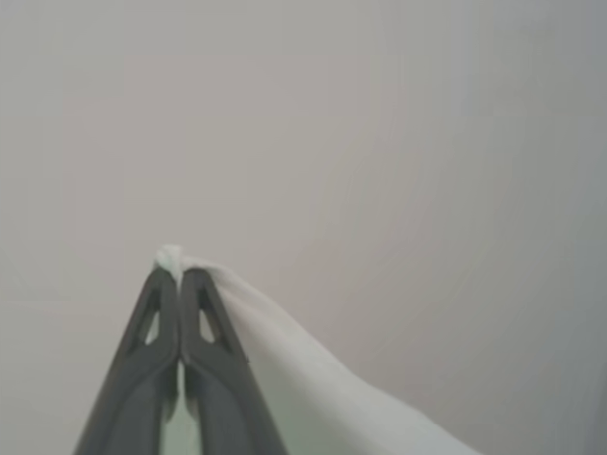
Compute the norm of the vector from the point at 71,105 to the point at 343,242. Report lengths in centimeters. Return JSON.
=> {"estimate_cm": 24.0}
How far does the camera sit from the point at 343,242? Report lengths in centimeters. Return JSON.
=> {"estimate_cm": 41.0}
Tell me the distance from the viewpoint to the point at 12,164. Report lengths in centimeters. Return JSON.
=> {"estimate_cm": 26.9}
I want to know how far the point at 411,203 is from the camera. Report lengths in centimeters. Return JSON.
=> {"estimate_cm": 46.0}
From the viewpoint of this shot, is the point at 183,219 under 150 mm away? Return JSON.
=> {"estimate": false}
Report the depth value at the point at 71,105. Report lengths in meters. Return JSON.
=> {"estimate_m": 0.278}
